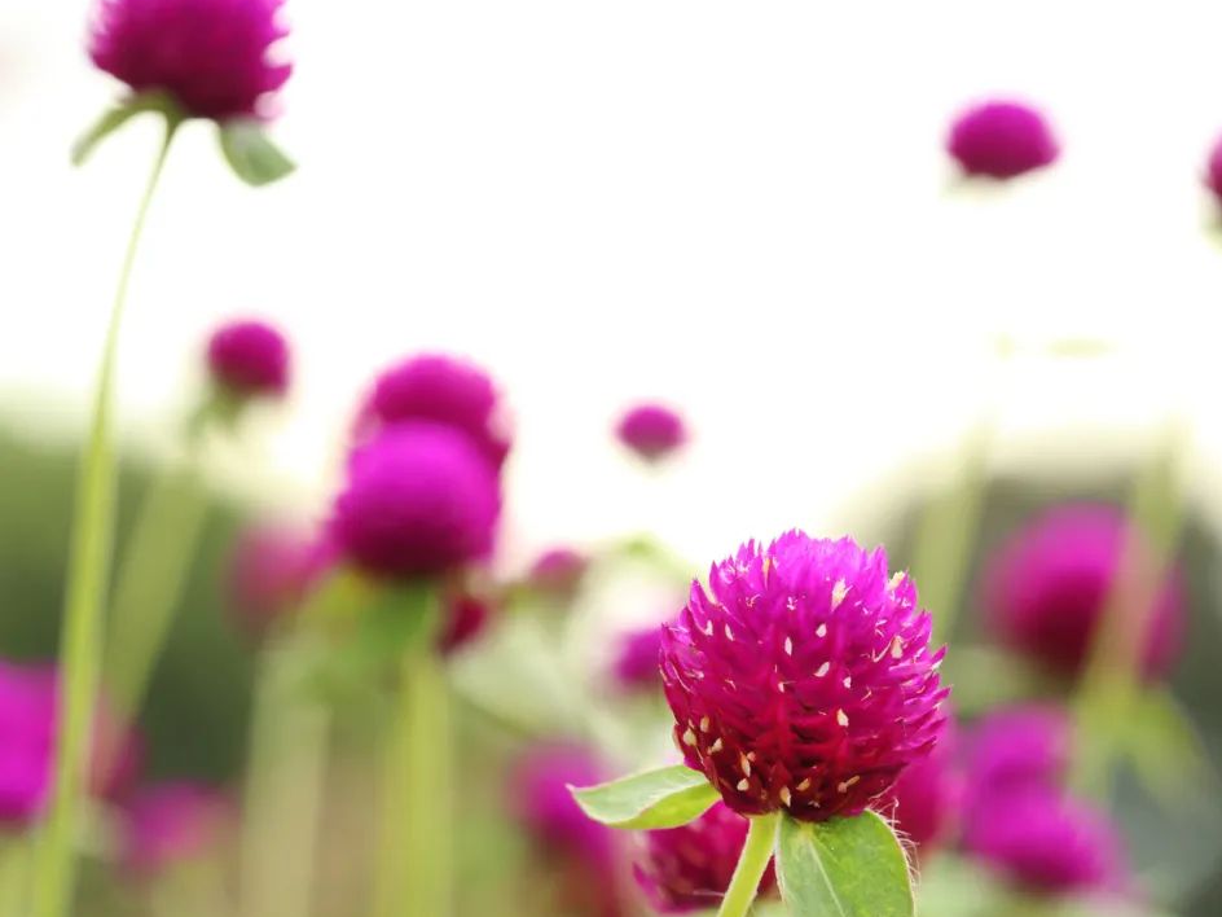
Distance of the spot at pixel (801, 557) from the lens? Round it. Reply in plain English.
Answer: I'd say 28 centimeters.
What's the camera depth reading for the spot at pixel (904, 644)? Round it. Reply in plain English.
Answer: 28 centimeters.
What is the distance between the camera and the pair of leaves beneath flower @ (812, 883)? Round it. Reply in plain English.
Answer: Somewhere near 28 centimeters.
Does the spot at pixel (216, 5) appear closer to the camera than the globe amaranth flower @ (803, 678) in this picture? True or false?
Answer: False
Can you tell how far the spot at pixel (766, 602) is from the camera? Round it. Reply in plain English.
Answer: The depth is 27 centimeters.
